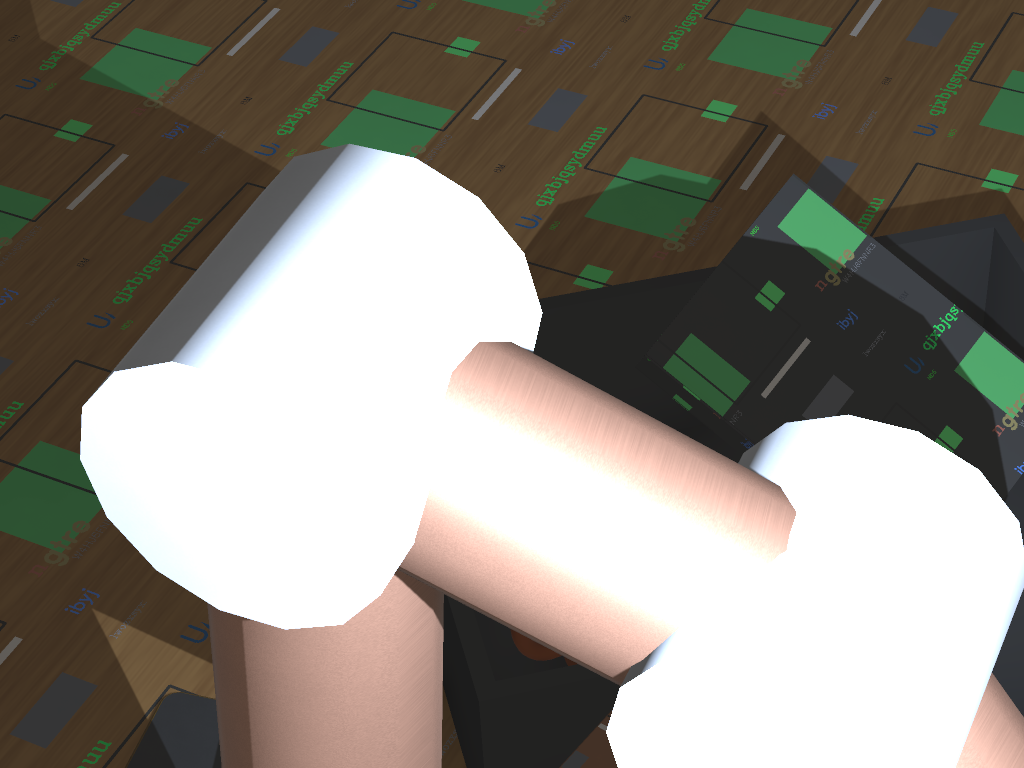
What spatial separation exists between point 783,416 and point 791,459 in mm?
584

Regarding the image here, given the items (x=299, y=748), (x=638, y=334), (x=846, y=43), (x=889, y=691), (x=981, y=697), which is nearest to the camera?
(x=889, y=691)

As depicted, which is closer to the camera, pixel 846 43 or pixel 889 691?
pixel 889 691

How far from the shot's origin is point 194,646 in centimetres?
139.7

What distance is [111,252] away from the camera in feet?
5.52

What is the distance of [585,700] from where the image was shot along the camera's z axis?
1215 mm

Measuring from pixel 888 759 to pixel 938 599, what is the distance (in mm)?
53

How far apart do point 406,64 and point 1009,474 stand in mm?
707

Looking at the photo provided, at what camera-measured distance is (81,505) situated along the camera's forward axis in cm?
149.0

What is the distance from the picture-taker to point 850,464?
704 mm

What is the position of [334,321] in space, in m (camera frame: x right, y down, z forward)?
(-0.048, -0.017, 0.646)

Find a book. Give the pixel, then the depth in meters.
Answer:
(837,343), 1.310 meters

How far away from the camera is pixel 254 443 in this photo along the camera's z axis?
0.64 m

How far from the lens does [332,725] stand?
743 millimetres

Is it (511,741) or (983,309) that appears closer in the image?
(511,741)

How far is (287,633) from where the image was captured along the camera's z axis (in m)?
0.71

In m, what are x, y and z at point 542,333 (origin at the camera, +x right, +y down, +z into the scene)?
(0.018, -0.030, 1.437)

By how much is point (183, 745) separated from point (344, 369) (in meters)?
0.73
